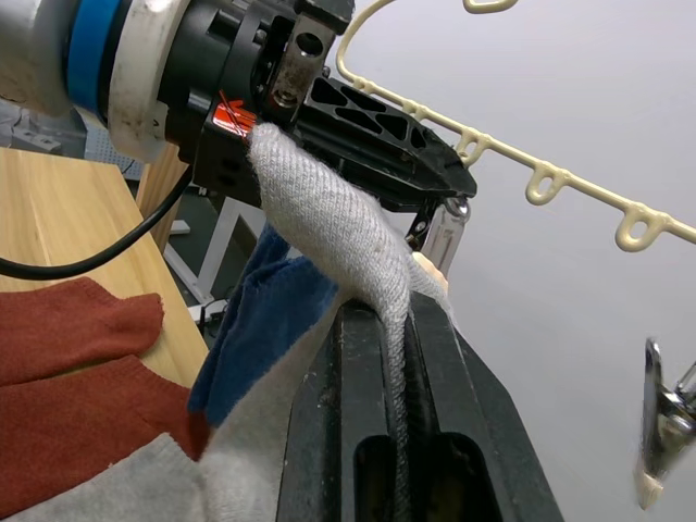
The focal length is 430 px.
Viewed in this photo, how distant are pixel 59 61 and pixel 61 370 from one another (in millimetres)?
242

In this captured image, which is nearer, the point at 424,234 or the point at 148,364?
the point at 424,234

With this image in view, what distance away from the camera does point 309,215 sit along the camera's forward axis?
0.086 metres

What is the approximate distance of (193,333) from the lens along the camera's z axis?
0.375 meters

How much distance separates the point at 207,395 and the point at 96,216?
0.281 meters

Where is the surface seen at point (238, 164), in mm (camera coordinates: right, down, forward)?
(-32, -28, 127)

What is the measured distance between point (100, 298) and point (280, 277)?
222 mm

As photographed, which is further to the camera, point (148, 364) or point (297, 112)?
point (148, 364)

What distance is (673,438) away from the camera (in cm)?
12.0

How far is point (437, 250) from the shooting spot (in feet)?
0.514

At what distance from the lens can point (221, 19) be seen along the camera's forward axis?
0.119 m

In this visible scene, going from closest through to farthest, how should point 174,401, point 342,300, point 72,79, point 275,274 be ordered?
point 342,300 → point 72,79 → point 275,274 → point 174,401

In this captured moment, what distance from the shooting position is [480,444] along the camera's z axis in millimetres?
57

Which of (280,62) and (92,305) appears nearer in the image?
(280,62)

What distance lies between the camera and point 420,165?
0.141 metres

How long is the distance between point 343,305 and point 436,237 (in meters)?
0.081

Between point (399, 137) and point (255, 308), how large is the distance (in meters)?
0.121

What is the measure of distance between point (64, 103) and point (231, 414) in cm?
10.5

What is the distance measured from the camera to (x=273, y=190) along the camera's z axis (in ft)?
0.291

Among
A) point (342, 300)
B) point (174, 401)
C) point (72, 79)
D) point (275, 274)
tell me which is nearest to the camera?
point (342, 300)

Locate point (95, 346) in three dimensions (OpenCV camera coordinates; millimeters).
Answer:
(-183, 64, 306)

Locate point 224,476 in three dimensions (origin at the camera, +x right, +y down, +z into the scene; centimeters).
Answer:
(-3.2, 5.6, 10.8)

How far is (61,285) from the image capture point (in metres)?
0.339
